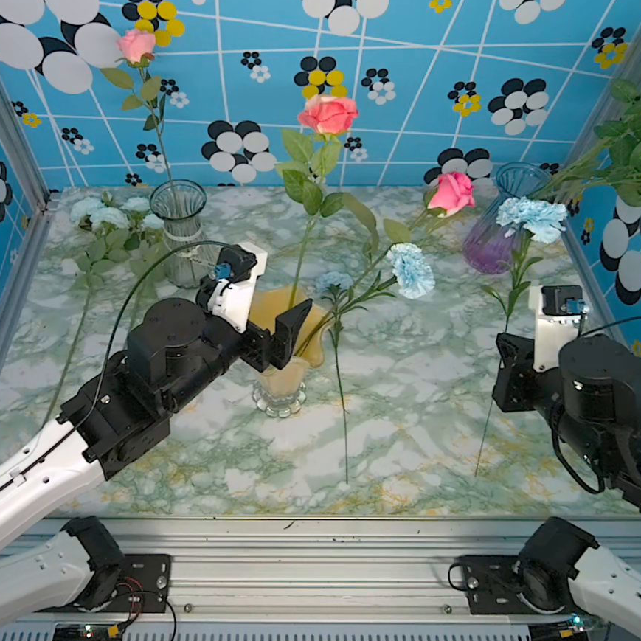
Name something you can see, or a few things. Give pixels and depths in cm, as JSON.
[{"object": "small pink rose stem", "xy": [451, 195], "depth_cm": 63.0}, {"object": "red rose stem", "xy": [323, 118], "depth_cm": 73.7}]
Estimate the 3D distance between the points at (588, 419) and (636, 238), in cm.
69.7
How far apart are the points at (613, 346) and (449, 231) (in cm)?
69.9
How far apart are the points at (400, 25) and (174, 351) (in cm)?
75.0
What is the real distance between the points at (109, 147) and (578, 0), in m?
0.929
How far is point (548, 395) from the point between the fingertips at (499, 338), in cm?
13.2
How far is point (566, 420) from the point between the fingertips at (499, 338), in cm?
16.4
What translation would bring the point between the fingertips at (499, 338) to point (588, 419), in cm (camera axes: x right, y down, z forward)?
-0.7, 3.6, -20.0
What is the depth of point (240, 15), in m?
0.945
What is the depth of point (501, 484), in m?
0.840
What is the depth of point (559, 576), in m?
0.633
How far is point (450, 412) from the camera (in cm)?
91.8
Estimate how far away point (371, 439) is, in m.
0.886
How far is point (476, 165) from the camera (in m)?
1.203
